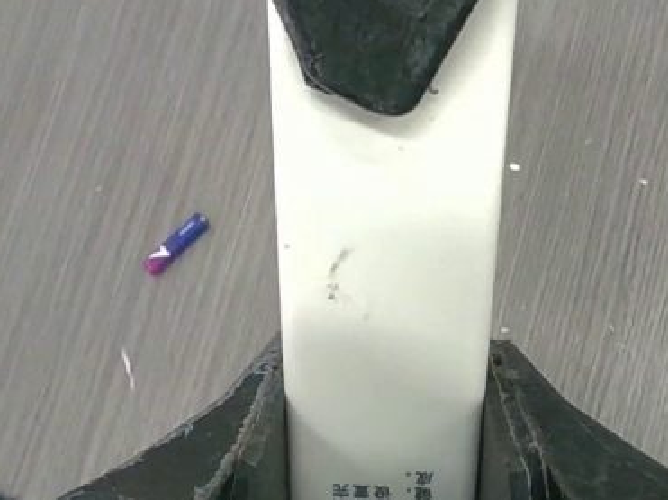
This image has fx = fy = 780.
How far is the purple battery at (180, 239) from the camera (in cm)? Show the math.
Actual size ~ 4.4 cm
Edges: (148, 272), (203, 217)
Apparent size = sqrt((203 - 148)**2 + (272 - 217)**2) = 78 px
Distance = focal length * actual size / apparent size = 780 * 4.4 / 78 = 44.0 cm
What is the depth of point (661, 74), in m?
0.37
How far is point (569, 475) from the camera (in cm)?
8.1
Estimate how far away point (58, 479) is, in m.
0.43
